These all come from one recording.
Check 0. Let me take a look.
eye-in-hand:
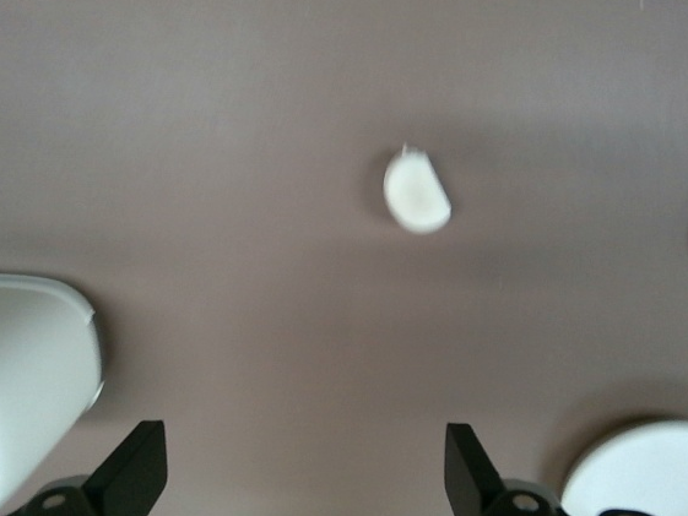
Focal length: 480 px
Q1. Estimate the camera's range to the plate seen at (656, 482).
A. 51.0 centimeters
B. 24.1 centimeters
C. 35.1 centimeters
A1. A.

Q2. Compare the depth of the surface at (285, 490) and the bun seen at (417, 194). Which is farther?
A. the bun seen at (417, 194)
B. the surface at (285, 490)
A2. B.

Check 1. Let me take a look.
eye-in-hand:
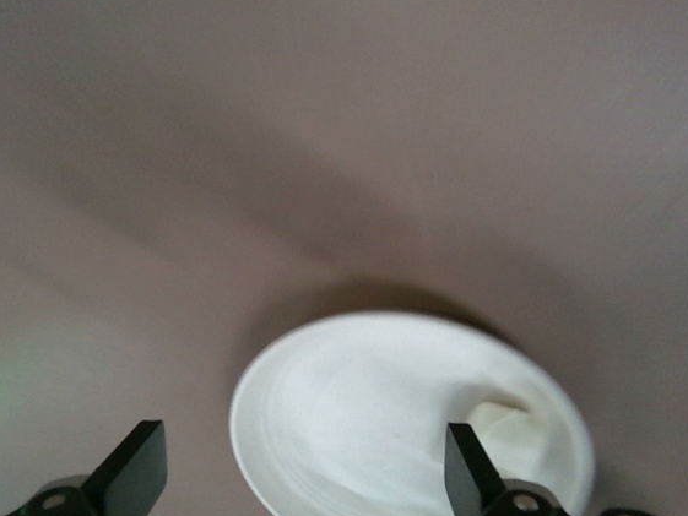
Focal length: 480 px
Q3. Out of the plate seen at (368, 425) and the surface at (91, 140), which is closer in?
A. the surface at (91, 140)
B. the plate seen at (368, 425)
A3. A.

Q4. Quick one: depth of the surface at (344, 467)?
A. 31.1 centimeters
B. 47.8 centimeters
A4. A.

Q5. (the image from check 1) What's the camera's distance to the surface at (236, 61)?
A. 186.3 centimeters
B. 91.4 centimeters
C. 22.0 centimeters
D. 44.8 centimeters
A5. C.

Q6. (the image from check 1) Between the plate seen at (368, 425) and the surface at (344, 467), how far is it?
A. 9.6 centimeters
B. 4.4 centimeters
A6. B.

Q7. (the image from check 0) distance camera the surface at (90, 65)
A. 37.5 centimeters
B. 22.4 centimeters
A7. A.

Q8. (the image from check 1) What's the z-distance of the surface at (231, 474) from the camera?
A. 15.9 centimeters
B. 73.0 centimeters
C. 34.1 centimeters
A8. C.

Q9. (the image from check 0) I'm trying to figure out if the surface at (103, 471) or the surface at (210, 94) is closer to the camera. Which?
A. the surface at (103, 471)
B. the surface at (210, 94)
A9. A.

